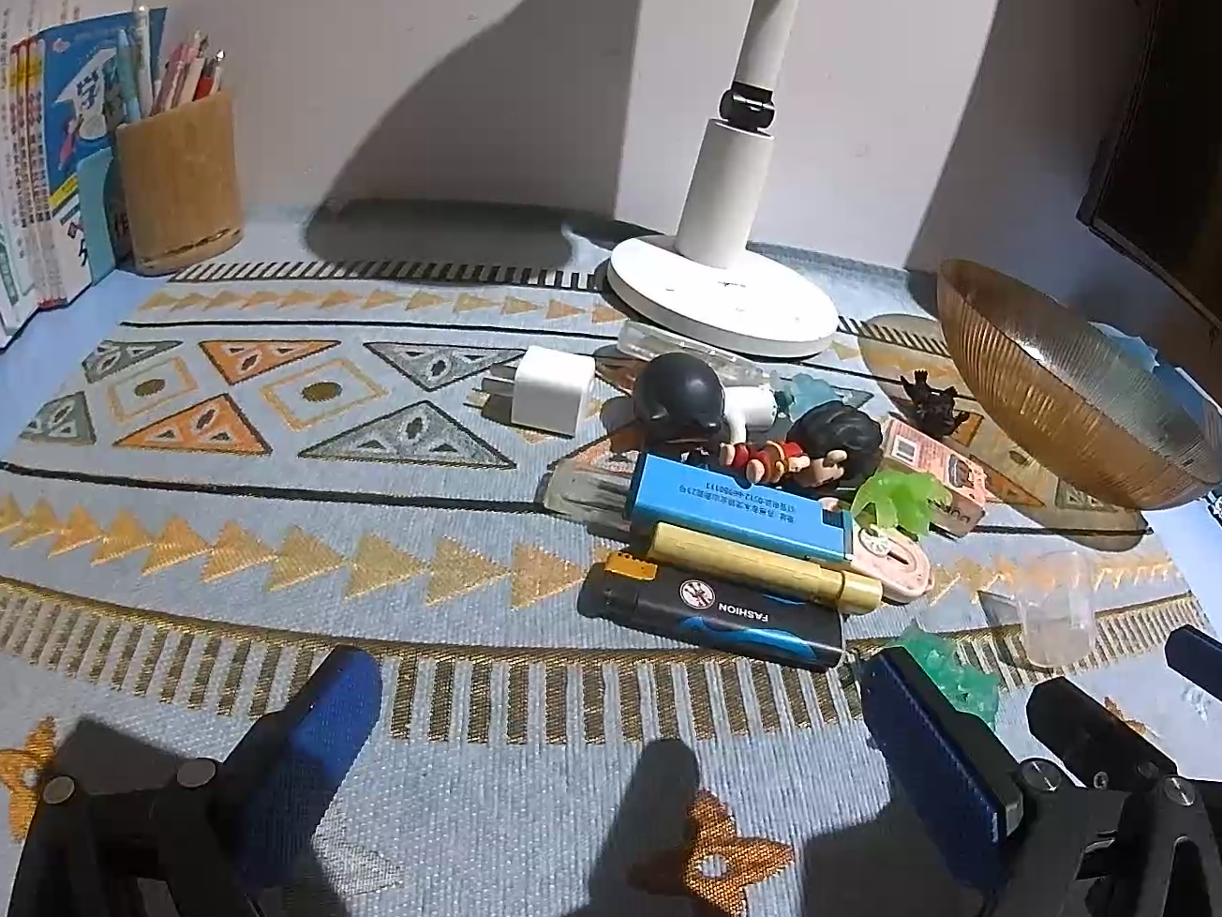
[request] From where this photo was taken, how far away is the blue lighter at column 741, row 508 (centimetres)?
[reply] 19.1 cm.
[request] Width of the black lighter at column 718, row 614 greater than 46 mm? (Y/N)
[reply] N
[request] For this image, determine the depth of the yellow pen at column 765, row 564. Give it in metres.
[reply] Maybe 0.177 m.
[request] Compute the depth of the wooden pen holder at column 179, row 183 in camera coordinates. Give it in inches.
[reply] It's about 10.6 in away.
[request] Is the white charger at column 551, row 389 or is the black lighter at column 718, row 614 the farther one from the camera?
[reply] The white charger is farther.
